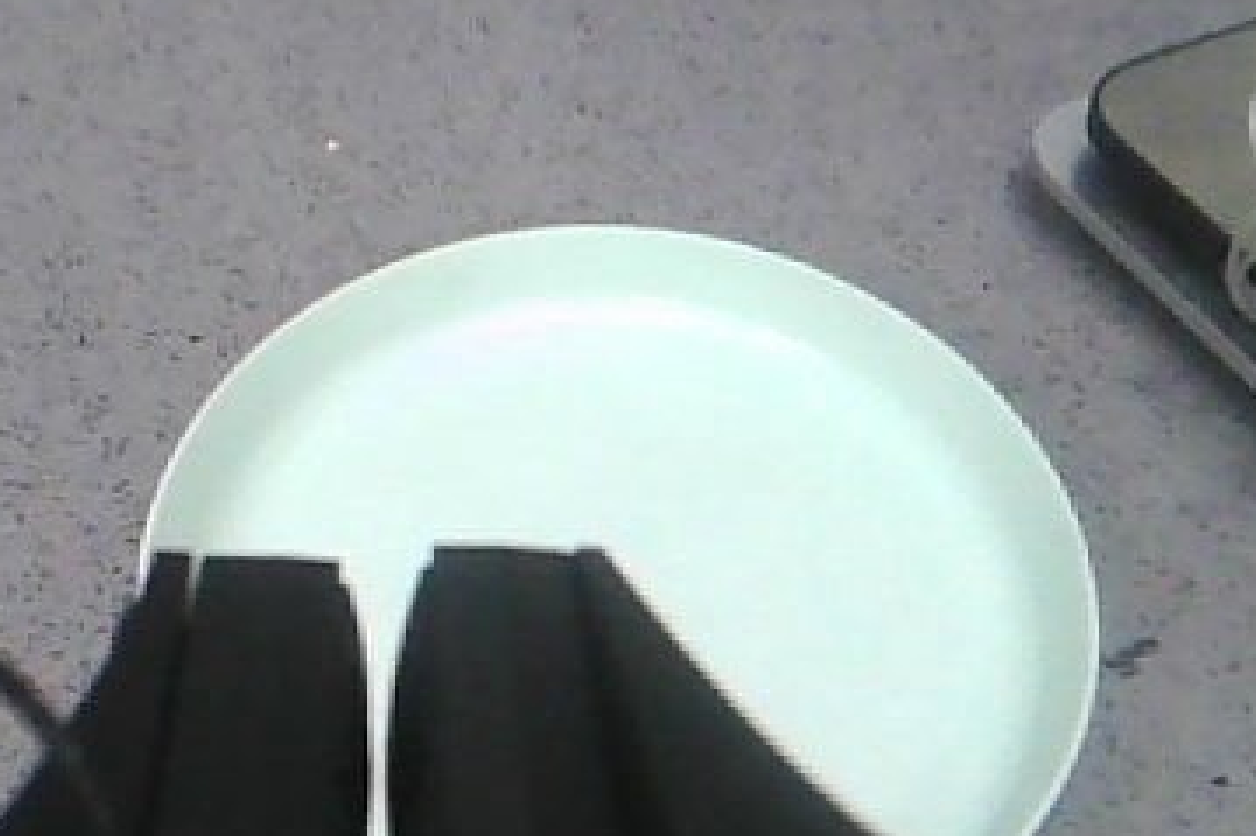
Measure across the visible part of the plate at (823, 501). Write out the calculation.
Real size ≈ 18.1 cm
Edges: (195, 423), (1097, 624)
Size in the image = √((1097 − 195)² + (624 − 423)²) = 924 px
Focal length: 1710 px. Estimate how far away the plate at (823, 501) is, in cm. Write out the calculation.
Depth = focal length × real size ÷ size in the image = 1710 × 18.1 ÷ 924 = 33.5 cm
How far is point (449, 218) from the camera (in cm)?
43.9
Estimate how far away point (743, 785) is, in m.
0.084
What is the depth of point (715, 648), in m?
0.337
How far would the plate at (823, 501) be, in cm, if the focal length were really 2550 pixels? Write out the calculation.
Depth = focal length × real size ÷ size in the image = 2550 × 18.1 ÷ 924 = 50.0 cm
